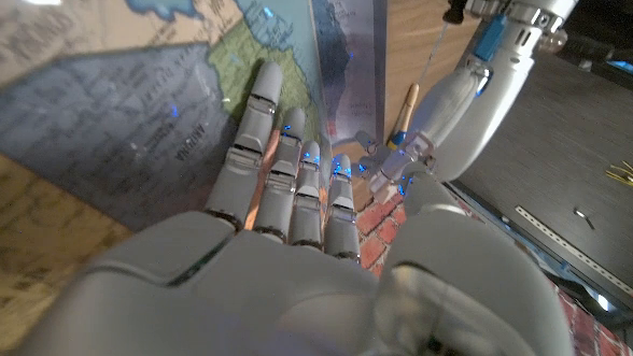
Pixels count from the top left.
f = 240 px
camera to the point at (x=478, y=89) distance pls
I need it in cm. ~18.8 cm.
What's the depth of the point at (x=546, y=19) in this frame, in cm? ~16.7 cm.
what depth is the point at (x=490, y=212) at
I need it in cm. ~157.4 cm.
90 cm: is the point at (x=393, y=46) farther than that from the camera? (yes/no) No.
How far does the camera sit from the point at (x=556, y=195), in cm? ~133.5 cm.
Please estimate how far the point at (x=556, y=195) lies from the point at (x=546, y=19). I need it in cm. ~173.6 cm.
